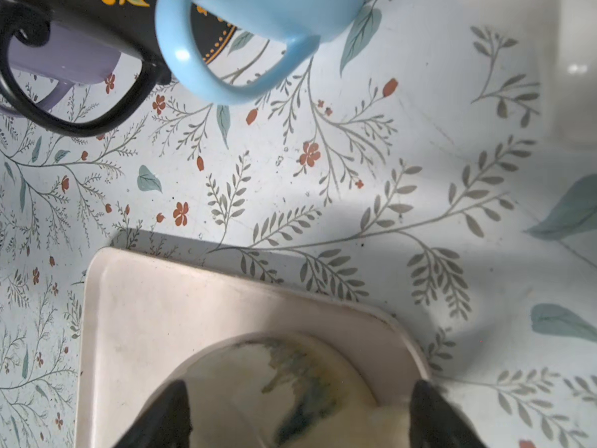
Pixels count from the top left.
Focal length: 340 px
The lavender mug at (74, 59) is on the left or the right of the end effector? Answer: Left.
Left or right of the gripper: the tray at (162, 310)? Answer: Left.
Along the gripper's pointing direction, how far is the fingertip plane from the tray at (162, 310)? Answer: ~4.6 in.
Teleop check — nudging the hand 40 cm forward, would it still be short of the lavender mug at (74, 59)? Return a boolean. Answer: False
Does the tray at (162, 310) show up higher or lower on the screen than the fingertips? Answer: Higher.
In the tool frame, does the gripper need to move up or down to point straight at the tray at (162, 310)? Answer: Down.
